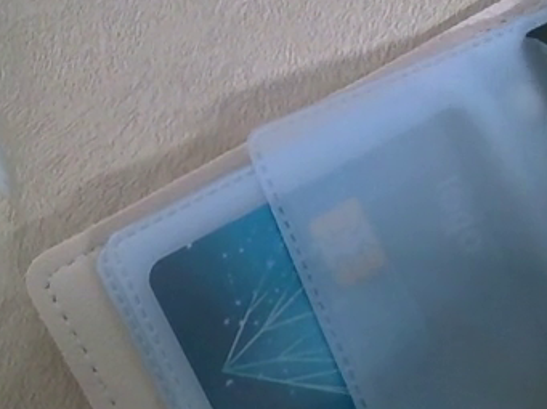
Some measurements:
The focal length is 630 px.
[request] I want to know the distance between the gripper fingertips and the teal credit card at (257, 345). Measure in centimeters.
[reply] 0.6
